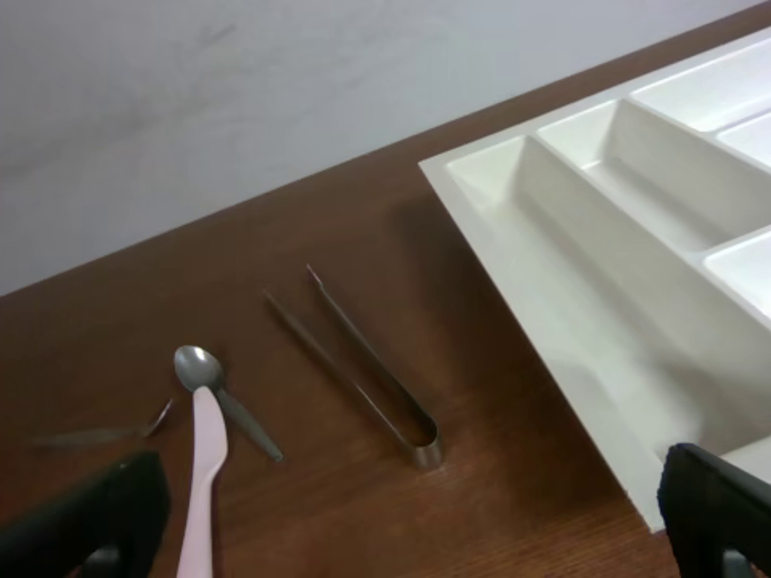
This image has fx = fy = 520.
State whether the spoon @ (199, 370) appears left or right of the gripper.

Left

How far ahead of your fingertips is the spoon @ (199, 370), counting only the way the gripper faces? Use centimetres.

24 cm

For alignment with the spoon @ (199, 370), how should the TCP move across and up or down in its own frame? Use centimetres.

Left 15 cm, down 14 cm

